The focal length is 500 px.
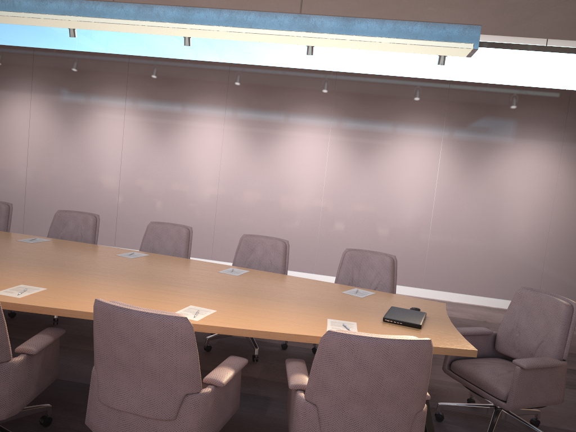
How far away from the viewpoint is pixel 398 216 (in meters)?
7.06

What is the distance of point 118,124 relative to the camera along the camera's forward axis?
24.8 feet

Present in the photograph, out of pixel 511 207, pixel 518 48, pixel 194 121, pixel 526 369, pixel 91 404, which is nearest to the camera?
pixel 91 404

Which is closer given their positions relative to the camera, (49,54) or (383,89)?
(383,89)

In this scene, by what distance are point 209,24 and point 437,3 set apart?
2.10 meters

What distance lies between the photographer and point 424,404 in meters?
2.22

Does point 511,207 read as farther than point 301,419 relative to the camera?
Yes

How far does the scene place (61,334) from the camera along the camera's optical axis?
2.62 meters

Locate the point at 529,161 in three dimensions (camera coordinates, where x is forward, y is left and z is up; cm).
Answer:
(675, -327, 73)

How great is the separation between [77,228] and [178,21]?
2626 millimetres

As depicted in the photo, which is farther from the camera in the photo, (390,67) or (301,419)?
(390,67)

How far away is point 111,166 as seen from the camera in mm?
7627

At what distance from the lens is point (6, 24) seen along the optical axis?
8053mm

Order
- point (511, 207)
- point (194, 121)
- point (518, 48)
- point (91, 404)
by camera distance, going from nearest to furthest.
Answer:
point (91, 404), point (518, 48), point (511, 207), point (194, 121)

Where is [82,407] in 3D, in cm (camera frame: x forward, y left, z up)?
(308, 127, -118)

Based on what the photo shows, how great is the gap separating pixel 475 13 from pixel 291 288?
285cm

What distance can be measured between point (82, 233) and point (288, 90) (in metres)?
3.62

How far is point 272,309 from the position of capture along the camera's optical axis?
300 centimetres

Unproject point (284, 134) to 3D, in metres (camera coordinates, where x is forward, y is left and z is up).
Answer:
(7.21, 0.05, 1.17)

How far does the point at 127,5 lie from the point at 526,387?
3.39 m

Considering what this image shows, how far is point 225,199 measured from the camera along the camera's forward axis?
24.3 feet

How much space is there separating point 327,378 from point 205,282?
5.19ft

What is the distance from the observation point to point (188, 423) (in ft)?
7.02
